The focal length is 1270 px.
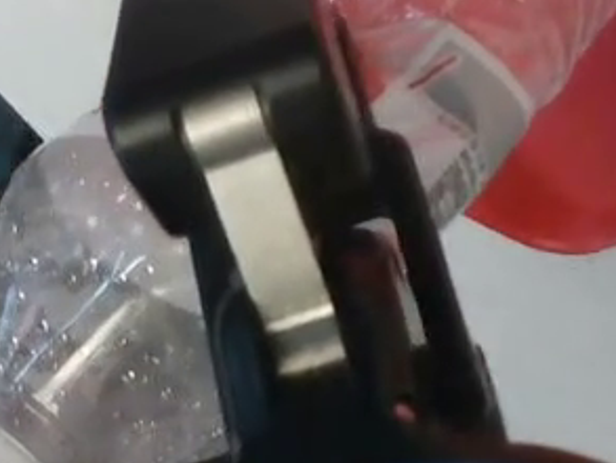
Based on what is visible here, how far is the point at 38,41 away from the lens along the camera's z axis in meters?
0.584

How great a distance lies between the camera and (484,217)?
0.474 meters

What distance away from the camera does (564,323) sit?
0.525m

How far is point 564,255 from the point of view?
476 millimetres

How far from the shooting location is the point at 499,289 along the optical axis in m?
0.531

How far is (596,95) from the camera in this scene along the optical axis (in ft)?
1.444

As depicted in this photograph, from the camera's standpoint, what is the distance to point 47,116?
0.621 m
